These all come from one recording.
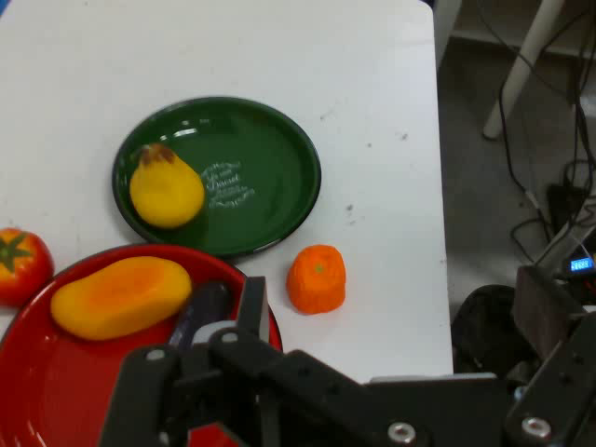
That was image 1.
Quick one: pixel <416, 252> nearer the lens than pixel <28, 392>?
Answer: No
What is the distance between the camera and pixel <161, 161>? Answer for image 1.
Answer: 53.2 centimetres
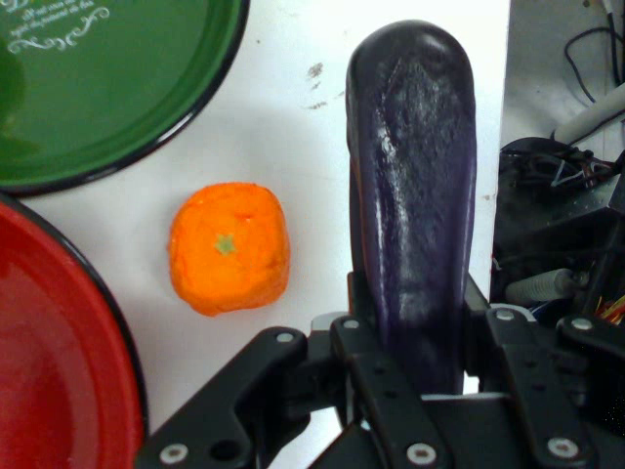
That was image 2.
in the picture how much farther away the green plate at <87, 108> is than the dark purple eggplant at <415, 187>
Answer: 13.1 centimetres
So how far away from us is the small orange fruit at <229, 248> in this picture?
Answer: 24.5 centimetres
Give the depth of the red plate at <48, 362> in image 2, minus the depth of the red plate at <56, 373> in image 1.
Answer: -22.9 centimetres
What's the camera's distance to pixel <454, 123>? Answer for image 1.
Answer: 145.4 centimetres
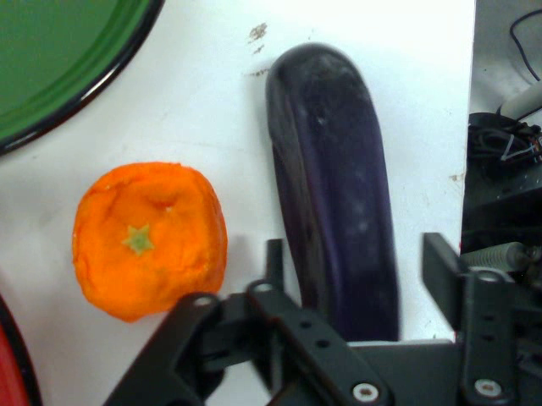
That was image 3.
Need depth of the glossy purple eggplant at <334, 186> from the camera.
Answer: 17.4 centimetres
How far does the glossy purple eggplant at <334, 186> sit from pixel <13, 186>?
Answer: 13.4 centimetres
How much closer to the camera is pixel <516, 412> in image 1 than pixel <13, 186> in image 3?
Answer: 11.6 centimetres
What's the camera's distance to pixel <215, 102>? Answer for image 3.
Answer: 22.9 centimetres
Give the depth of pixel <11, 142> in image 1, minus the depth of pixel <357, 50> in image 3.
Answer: 39.6 centimetres
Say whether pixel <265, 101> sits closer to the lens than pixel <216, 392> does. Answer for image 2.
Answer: No
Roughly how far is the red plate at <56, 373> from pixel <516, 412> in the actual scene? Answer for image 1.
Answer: 48.0 centimetres
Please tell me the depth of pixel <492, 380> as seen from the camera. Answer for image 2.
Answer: 13.7 centimetres
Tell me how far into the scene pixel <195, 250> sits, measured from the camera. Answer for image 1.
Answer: 53.6 centimetres
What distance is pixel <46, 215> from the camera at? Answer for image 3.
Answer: 21.4 centimetres
